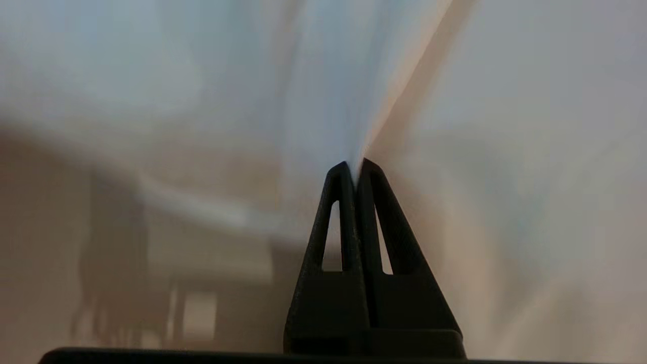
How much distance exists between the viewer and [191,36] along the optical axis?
0.19 meters

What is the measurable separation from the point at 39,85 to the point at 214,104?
0.410 ft

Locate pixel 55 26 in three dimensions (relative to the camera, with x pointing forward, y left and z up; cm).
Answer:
(19.6, 16.2, 9.5)

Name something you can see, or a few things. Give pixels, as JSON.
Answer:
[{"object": "duvet", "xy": [329, 100]}]

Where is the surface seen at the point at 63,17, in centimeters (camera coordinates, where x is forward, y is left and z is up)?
(19.4, 15.5, 10.0)

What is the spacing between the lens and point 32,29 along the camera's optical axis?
0.641 ft

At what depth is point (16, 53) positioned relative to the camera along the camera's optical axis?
20.0cm

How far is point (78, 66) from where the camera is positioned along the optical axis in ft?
0.68

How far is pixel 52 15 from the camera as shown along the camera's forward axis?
0.19m

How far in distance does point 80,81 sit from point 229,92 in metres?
0.11

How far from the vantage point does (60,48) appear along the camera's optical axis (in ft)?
0.66

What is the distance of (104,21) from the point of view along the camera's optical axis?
195mm

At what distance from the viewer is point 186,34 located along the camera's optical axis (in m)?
0.20
